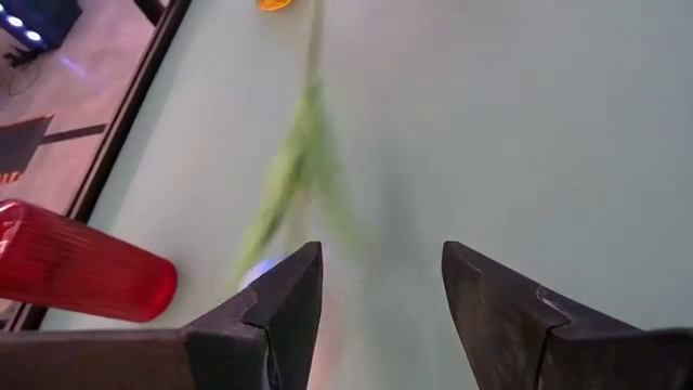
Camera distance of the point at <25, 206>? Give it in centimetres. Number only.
19.2
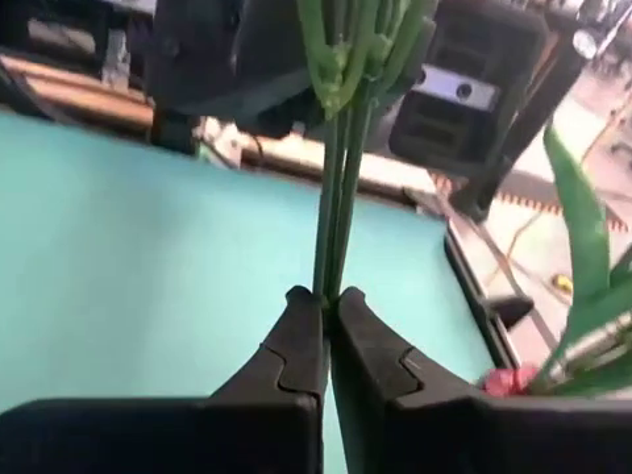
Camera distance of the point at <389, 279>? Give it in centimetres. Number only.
49.1
